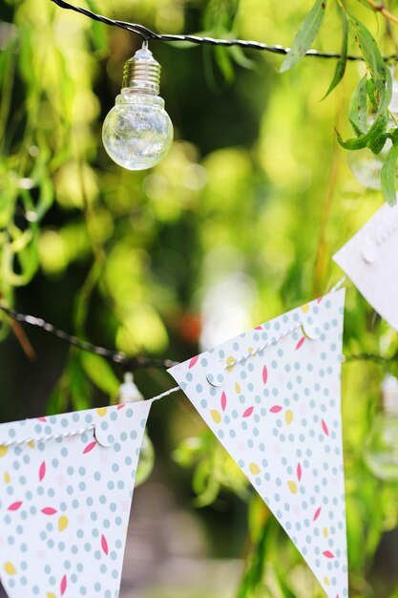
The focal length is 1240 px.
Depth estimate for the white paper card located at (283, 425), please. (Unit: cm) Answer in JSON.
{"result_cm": 79.8}

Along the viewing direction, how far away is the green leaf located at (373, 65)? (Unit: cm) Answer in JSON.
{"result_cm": 74.8}

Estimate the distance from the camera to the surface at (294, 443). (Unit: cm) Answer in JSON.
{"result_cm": 80.1}

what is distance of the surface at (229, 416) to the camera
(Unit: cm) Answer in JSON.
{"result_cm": 77.1}

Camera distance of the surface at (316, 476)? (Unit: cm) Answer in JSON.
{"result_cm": 80.8}

